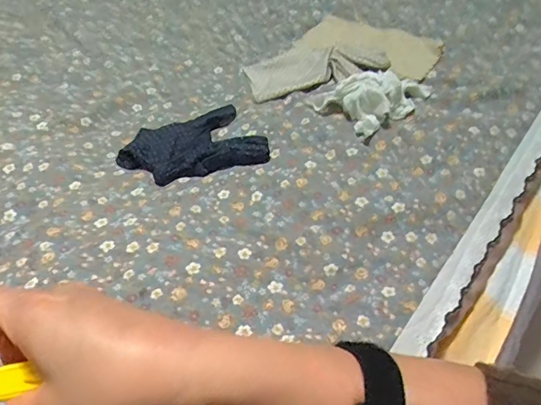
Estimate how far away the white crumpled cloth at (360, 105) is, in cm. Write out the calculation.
Endpoints: (305, 101), (430, 88)
Actual size ≈ 14.9 cm
Size in the image = √((430 − 305)² + (101 − 88)²) = 126 px
Focal length ≈ 460 px
Depth = focal length × actual size / size in the image = 460 × 14.9 / 126 = 54.4 cm
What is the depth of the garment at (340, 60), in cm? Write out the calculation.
Endpoints: (243, 69), (442, 43)
Actual size ≈ 27.6 cm
Size in the image = √((442 − 243)² + (69 − 43)²) = 201 px
Depth = focal length × actual size / size in the image = 460 × 27.6 / 201 = 63.2 cm
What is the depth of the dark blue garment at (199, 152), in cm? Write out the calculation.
Endpoints: (122, 168), (262, 136)
Actual size ≈ 16.5 cm
Size in the image = √((262 − 122)² + (168 − 136)²) = 144 px
Depth = focal length × actual size / size in the image = 460 × 16.5 / 144 = 52.7 cm
